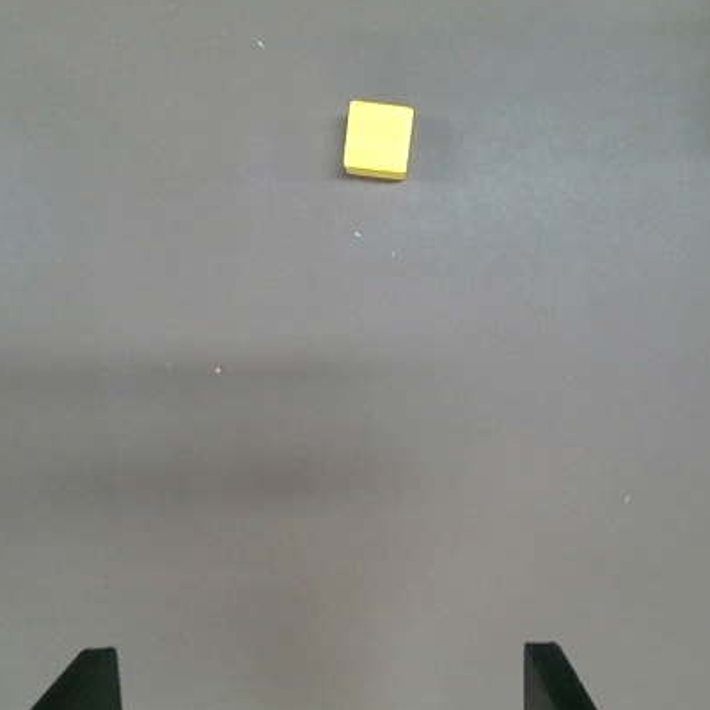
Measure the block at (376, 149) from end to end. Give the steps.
Actual span ≈ 5.4 cm
Edge pixels: (373, 176), (382, 103)
Span in pixels = sqrt((382 - 373)^2 + (176 - 103)^2) = 74 px
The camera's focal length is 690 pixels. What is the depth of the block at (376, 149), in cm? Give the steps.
Depth = focal length * actual span / span in pixels = 690 * 5.4 / 74 = 50.4 cm
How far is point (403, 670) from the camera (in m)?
0.671
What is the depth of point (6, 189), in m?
0.597
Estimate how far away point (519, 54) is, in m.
0.556
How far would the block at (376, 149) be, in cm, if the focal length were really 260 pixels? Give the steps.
Depth = focal length * actual span / span in pixels = 260 * 5.4 / 74 = 19.0 cm
